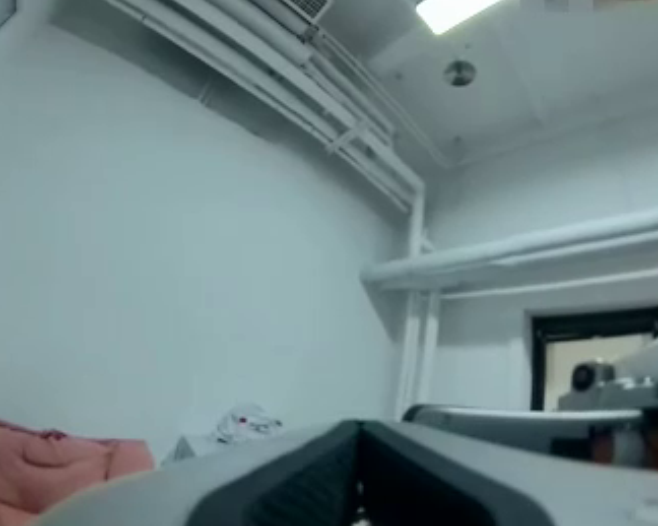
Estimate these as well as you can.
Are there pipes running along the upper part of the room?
Yes, several pipes run along the upper part of the room.
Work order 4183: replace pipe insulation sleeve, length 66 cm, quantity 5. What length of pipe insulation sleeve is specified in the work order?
66 cm
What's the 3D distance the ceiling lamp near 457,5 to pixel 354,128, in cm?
95
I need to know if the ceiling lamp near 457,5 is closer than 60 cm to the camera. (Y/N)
N
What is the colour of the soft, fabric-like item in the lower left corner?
Salmon pink
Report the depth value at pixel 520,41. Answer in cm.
154
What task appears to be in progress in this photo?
No particular task can be made out, as the camera is pointing up towards the walls and ceiling and the gripper is not visibly holding anything.
